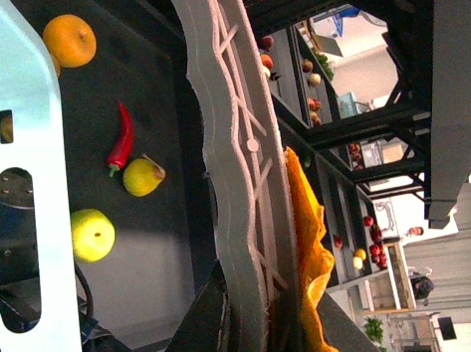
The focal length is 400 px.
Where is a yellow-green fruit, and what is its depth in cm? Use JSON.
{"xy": [91, 233], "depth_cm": 57.2}
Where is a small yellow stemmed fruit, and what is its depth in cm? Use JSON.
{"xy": [143, 176], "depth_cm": 73.1}
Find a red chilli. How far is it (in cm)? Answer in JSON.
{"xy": [120, 138], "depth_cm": 75.0}
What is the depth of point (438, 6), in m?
0.37
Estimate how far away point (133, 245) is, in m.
0.74
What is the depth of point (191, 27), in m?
0.09
